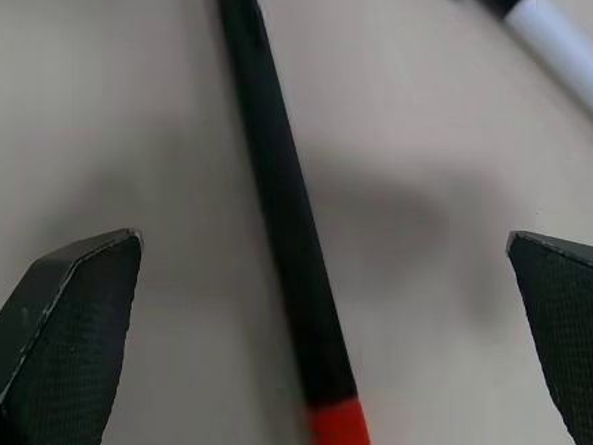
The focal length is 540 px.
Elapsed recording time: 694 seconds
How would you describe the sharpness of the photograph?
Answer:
The photograph is rather soft and blurry.
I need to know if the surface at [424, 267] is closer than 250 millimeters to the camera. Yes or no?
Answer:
yes
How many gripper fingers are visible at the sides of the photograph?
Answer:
Two gripper fingers
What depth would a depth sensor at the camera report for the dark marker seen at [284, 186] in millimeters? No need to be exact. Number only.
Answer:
111
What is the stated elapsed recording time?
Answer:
The stated elapsed recording time is 694 seconds.
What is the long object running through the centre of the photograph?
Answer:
A black, marker-like stick with a red end
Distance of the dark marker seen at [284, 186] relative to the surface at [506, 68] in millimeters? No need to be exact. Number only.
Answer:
62
